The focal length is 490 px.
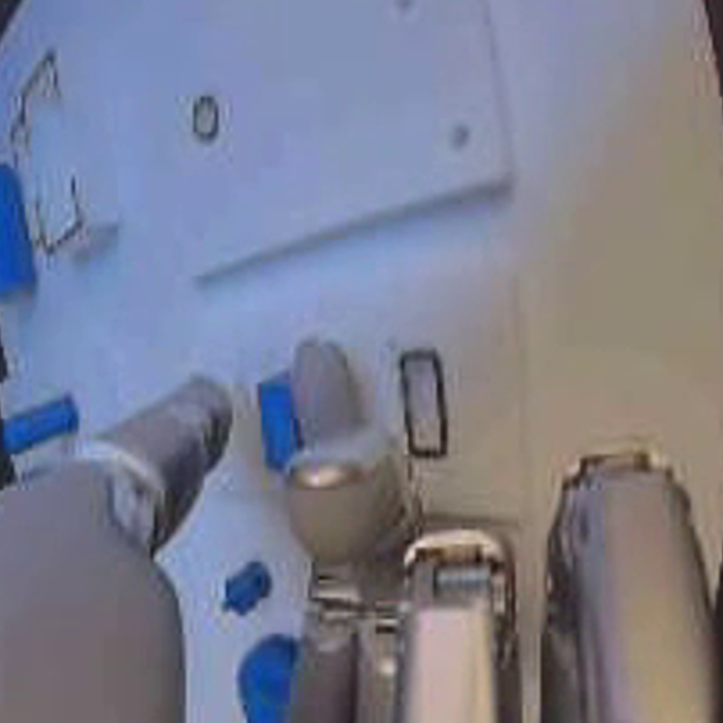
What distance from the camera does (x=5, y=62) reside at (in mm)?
231

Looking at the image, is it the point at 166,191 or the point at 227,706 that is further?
the point at 227,706

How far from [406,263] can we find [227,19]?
87mm

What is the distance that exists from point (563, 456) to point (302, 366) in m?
0.073

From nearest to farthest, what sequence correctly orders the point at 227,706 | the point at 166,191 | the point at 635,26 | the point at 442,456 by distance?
the point at 635,26
the point at 442,456
the point at 166,191
the point at 227,706

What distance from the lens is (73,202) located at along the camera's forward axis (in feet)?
0.593

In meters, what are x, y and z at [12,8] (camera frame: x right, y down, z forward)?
(-0.191, -0.181, 0.222)

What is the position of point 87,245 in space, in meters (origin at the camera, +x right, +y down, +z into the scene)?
(-0.122, -0.048, 0.202)

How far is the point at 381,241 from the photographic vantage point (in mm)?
138

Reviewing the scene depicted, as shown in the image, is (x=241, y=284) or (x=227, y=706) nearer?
(x=241, y=284)

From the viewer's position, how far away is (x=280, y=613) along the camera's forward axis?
18.9 centimetres

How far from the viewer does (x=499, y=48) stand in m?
0.115

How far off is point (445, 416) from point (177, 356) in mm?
111

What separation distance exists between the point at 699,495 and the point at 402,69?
0.370 ft

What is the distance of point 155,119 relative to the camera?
0.169 metres

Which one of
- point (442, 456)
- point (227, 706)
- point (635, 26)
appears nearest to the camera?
point (635, 26)

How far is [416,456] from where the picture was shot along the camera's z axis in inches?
5.42

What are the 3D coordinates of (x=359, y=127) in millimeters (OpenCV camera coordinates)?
(1, -51, 131)

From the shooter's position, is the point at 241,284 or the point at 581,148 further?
the point at 241,284

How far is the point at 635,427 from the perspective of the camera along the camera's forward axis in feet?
0.373

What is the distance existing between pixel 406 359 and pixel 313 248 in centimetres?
4.0

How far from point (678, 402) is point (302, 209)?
4.23 inches

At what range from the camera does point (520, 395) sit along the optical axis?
0.410 feet
